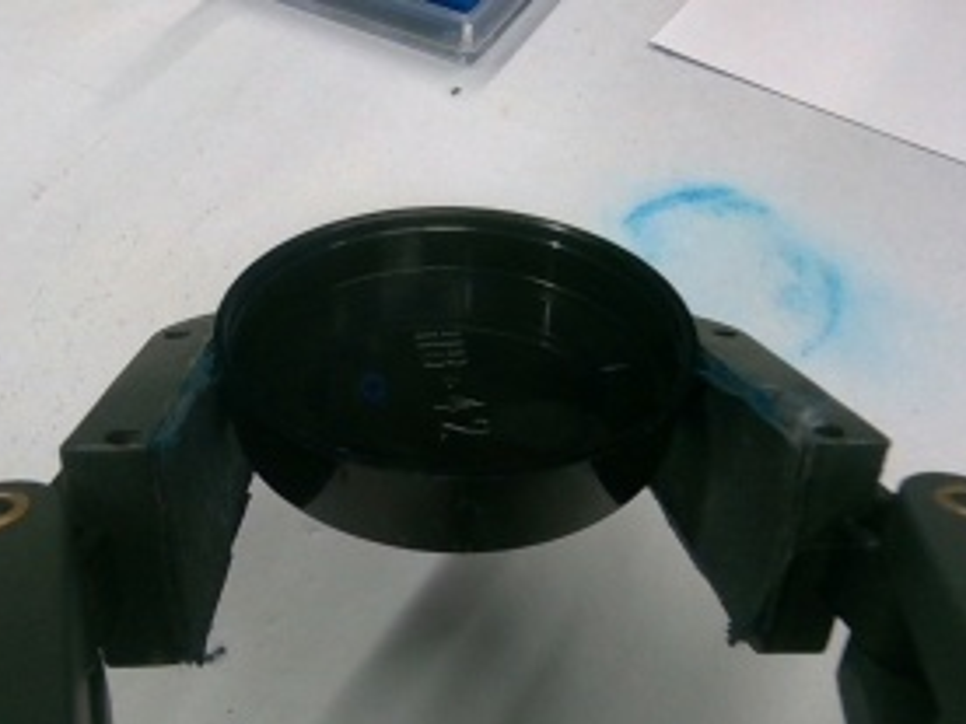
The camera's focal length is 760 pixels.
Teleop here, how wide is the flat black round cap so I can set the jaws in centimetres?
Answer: 4.9 cm
